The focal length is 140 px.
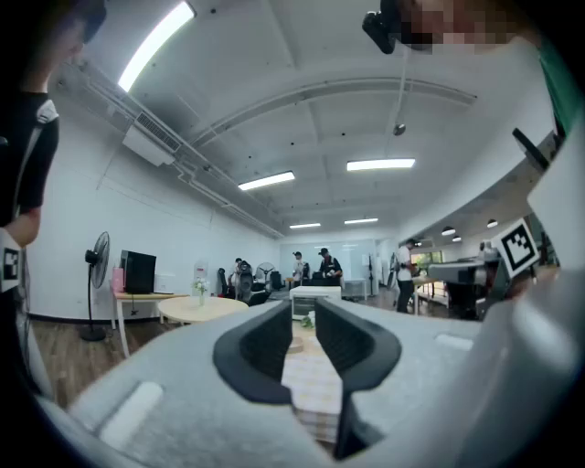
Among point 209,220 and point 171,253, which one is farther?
point 209,220

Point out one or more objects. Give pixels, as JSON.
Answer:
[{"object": "cloth", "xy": [311, 376]}]

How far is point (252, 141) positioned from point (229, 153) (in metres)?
0.68

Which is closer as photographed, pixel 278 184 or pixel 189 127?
pixel 189 127

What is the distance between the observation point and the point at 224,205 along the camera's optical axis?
328.5 centimetres

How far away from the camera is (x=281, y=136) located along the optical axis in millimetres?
2453

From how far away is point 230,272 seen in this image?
377.8 cm

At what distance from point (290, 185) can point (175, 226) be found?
10.759ft

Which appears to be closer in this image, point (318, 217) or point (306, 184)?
point (306, 184)

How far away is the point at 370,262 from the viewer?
5.13 metres

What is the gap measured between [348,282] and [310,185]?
13.174ft

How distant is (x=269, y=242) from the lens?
6.01m

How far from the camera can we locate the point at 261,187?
4270mm

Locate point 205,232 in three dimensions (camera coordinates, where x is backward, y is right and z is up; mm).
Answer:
(-3098, -2362, -14)

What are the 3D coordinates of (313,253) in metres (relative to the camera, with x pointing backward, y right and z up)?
(-5.958, 0.632, -0.947)

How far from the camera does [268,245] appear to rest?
590.5 centimetres

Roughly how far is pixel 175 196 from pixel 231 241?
201.1 centimetres

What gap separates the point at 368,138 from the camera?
239.7cm
